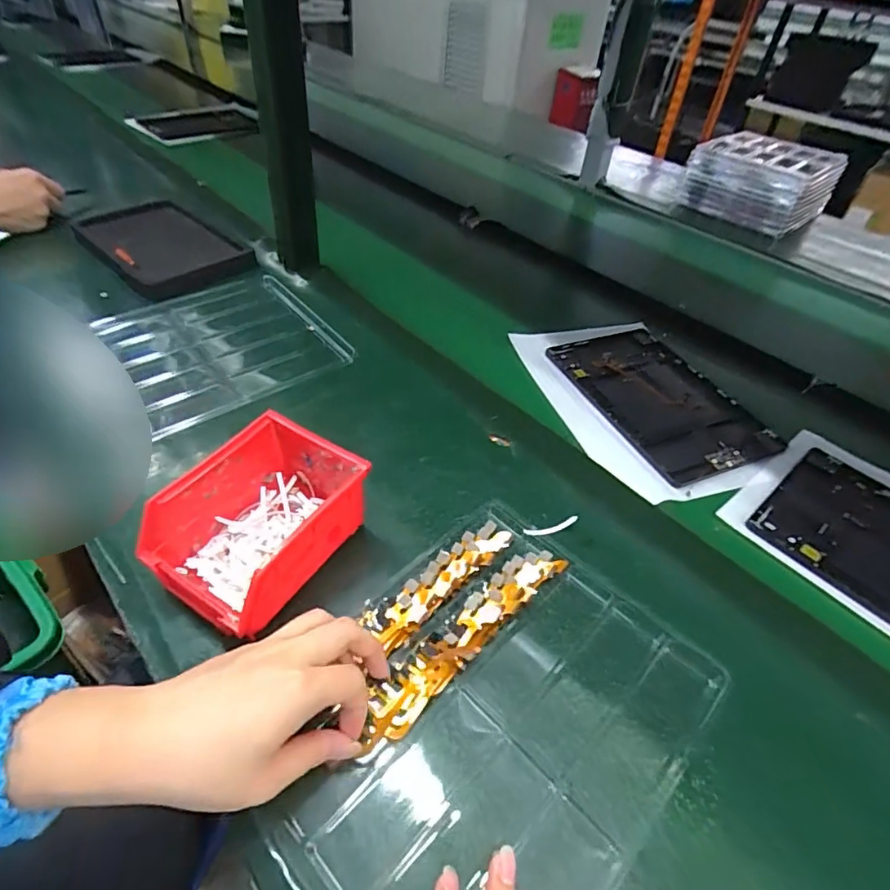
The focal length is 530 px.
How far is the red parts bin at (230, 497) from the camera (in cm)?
39.3
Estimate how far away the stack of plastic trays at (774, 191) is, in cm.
113.7
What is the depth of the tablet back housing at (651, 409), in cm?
60.2
